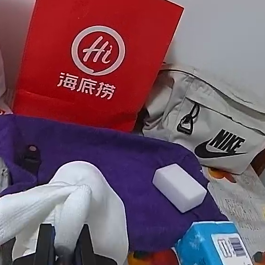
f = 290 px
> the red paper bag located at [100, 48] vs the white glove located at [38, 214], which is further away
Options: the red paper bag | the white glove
the red paper bag
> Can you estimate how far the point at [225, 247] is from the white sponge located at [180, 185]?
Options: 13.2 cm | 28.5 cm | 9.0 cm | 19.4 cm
13.2 cm
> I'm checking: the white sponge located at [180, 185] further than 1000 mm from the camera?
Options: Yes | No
No
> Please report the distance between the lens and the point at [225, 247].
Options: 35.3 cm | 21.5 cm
35.3 cm
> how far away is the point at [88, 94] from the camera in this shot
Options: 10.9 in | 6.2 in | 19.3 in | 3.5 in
19.3 in
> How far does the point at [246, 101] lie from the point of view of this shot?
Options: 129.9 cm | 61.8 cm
61.8 cm
